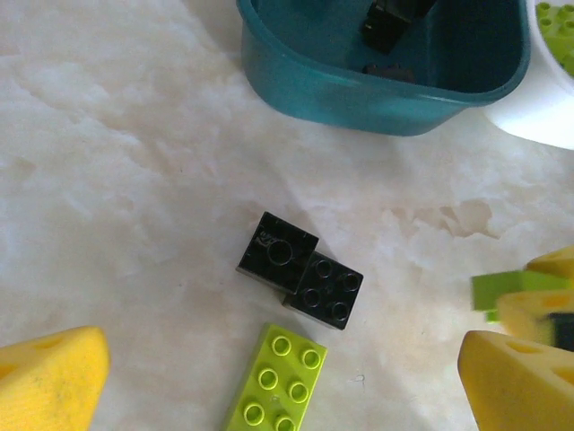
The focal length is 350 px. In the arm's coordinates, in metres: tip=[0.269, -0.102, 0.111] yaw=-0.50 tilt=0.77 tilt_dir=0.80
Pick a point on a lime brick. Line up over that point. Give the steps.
Lime brick: at (278, 377)
Going straight down, the gripper lands at: (236, 333)
Error right in the image ≈ 0.017 m
Error up in the image ≈ -0.019 m
Image right, in the arm's axes = (cos(yaw), sin(yaw)) = (cos(-0.50), sin(-0.50)) = (0.878, -0.479)
Image up, in the arm's axes = (-sin(yaw), cos(yaw)) = (0.479, 0.878)
Move = error right × image right + error up × image up = 0.017 × (0.878, -0.479) + (-0.019) × (0.479, 0.878) = (0.006, -0.025) m
Goal = tip + move = (0.269, -0.102) + (0.006, -0.025) = (0.275, -0.127) m
Length of the move = √(0.006² + (-0.025)²) = 0.026 m
Lined up before moving (within 0.02 m)? 0.026 ≥ 0.02, so no
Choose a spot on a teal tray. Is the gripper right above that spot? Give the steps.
Teal tray: at (358, 95)
Going straight down, the gripper lands at: (236, 333)
Error right in the image ≈ 0.049 m
Error up in the image ≈ 0.115 m
Image right, in the arm's axes = (cos(yaw), sin(yaw)) = (cos(-0.50), sin(-0.50)) = (0.878, -0.479)
Image up, in the arm's axes = (-sin(yaw), cos(yaw)) = (0.479, 0.878)
Move = error right × image right + error up × image up = 0.049 × (0.878, -0.479) + 0.115 × (0.479, 0.878) = (0.098, 0.077) m
Goal = tip + move = (0.269, -0.102) + (0.098, 0.077) = (0.367, -0.025) m
Length of the move = √(0.098² + 0.077²) = 0.125 m
Lined up (within 0.02 m)? 0.125 ≥ 0.02, so no
